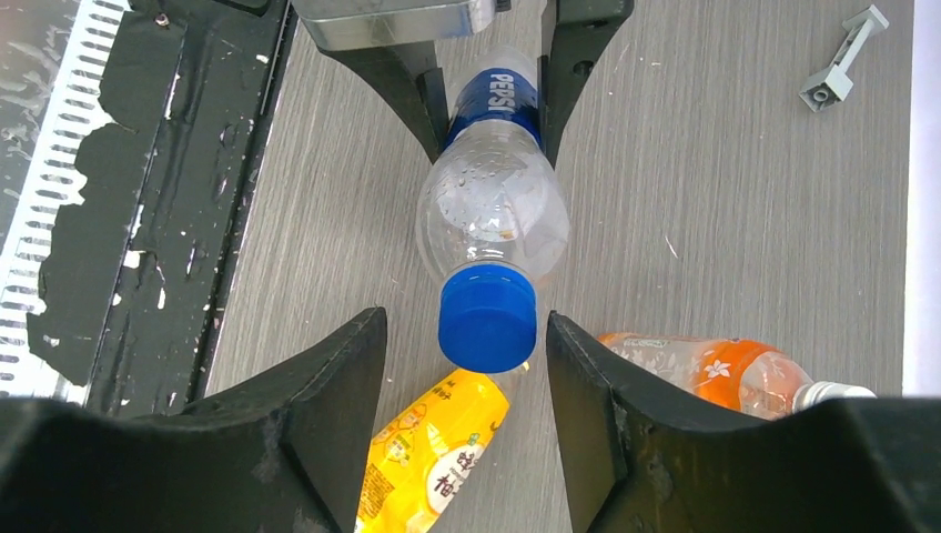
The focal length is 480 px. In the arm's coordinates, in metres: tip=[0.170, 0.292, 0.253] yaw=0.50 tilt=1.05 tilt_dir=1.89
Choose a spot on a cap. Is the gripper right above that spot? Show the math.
Cap: pixel (488, 293)
Spot straight below the gripper: (463, 322)
Error right in the image ≈ 0.003 m
Error up in the image ≈ 0.008 m
Image right, in the arm's axes = (cos(yaw), sin(yaw)) = (cos(0.50), sin(0.50)) = (0.878, 0.479)
Image up, in the arm's axes = (-sin(yaw), cos(yaw)) = (-0.479, 0.878)
Move = error right × image right + error up × image up = 0.003 × (0.878, 0.479) + 0.008 × (-0.479, 0.878) = (-0.001, 0.008) m
New position = tip + move = (0.170, 0.292) + (-0.001, 0.008) = (0.169, 0.300) m
Distance to move = √((-0.001)² + 0.008²) = 0.008 m
Lined up (within 0.02 m)? 0.008 < 0.02, so yes
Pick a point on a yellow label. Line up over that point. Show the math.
Yellow label: pixel (426, 450)
Spot straight below the gripper: (463, 322)
Error right in the image ≈ 0.032 m, after correcting for the viewing angle (in raw pixels, the point is left of the landing spot)
Error up in the image ≈ -0.083 m
Image right, in the arm's axes = (cos(yaw), sin(yaw)) = (cos(0.50), sin(0.50)) = (0.878, 0.479)
Image up, in the arm's axes = (-sin(yaw), cos(yaw)) = (-0.479, 0.878)
Move = error right × image right + error up × image up = 0.032 × (0.878, 0.479) + (-0.083) × (-0.479, 0.878) = (0.068, -0.058) m
New position = tip + move = (0.170, 0.292) + (0.068, -0.058) = (0.238, 0.234) m
Distance to move = √(0.068² + (-0.058)²) = 0.089 m
Lined up before the move (within 0.02 m)? 0.089 ≥ 0.02, so no
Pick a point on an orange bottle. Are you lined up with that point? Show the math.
Orange bottle: pixel (736, 372)
Spot straight below the gripper: (463, 322)
Error right in the image ≈ 0.175 m
Error up in the image ≈ -0.024 m
Image right, in the arm's axes = (cos(yaw), sin(yaw)) = (cos(0.50), sin(0.50)) = (0.878, 0.479)
Image up, in the arm's axes = (-sin(yaw), cos(yaw)) = (-0.479, 0.878)
Move = error right × image right + error up × image up = 0.175 × (0.878, 0.479) + (-0.024) × (-0.479, 0.878) = (0.165, 0.063) m
New position = tip + move = (0.170, 0.292) + (0.165, 0.063) = (0.335, 0.355) m
Distance to move = √(0.165² + 0.063²) = 0.177 m
Lined up (within 0.02 m)? 0.177 ≥ 0.02, so no
